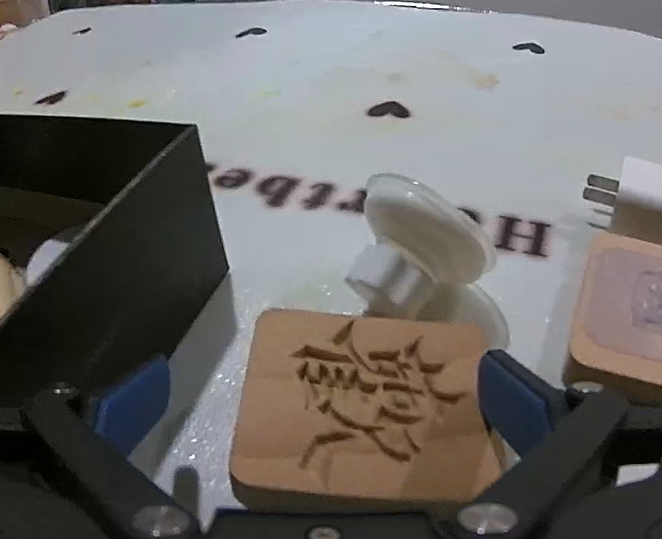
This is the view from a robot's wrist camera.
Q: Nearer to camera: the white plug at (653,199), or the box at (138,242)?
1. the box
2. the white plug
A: 1
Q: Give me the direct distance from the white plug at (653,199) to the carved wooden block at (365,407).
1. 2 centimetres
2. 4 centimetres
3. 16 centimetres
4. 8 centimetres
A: 3
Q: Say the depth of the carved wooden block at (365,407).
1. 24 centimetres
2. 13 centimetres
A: 2
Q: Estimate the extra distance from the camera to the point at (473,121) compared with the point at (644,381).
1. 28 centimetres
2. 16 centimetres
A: 2
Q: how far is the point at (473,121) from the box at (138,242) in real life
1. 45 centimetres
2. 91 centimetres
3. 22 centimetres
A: 3
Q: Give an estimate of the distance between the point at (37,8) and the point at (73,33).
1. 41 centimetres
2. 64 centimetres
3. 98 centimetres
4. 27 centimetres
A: 2
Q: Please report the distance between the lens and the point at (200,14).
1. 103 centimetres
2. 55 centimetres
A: 2
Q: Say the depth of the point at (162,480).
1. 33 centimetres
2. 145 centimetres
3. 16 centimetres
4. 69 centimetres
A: 3
